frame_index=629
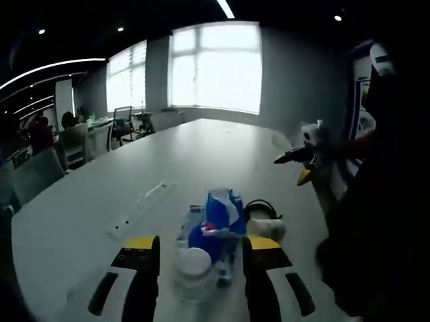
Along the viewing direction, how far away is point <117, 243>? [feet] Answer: 0.9 ft
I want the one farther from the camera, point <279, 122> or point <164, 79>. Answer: Point <164, 79>
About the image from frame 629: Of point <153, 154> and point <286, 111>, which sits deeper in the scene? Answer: Point <286, 111>
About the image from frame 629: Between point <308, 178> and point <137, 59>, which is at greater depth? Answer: Point <137, 59>
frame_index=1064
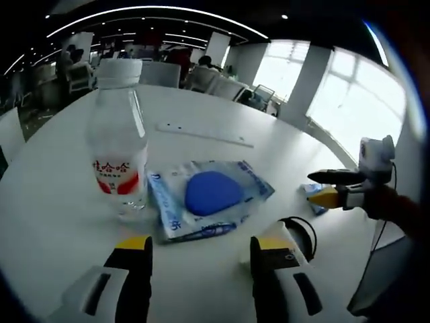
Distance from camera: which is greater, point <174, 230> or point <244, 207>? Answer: Point <244, 207>
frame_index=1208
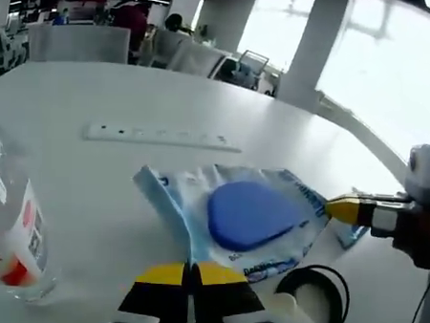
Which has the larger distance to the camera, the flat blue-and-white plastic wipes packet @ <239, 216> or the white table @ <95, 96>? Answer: The white table
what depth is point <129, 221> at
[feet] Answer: 0.7 ft
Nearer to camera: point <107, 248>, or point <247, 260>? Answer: Point <247, 260>
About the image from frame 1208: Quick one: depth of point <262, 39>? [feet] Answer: 11.3 ft
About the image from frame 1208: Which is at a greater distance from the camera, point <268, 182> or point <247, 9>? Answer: Point <247, 9>
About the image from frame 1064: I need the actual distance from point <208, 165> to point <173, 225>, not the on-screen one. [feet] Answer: 0.4 ft
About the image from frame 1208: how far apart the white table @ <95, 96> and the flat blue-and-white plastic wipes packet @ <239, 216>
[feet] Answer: 1.5 ft
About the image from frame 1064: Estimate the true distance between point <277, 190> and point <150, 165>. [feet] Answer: 0.9 ft
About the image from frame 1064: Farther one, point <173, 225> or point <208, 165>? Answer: Point <208, 165>
